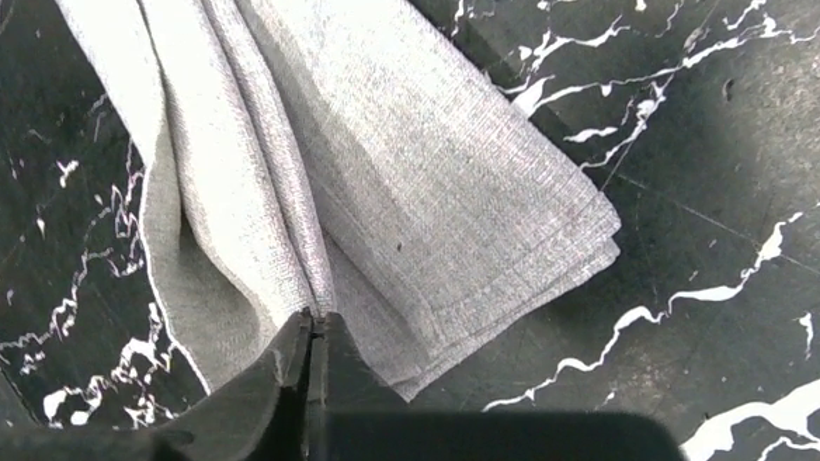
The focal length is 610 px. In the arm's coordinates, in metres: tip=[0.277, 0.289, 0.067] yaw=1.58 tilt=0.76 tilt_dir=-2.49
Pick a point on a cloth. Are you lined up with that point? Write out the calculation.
Cloth: pixel (361, 191)
Spot straight below the gripper: (381, 278)
Error right in the image ≈ -0.008 m
Error up in the image ≈ 0.026 m
Image right, in the arm's axes = (cos(yaw), sin(yaw)) = (cos(1.58), sin(1.58)) = (-0.009, 1.000)
Image up, in the arm's axes = (-sin(yaw), cos(yaw)) = (-1.000, -0.009)
Move = error right · image right + error up · image up = -0.008 · (-0.009, 1.000) + 0.026 · (-1.000, -0.009) = (-0.026, -0.008) m
New position = tip + move = (0.277, 0.289) + (-0.026, -0.008) = (0.251, 0.281) m
Length of the move = √((-0.026)² + (-0.008)²) = 0.027 m
Lined up (within 0.02 m)? 0.027 ≥ 0.02, so no
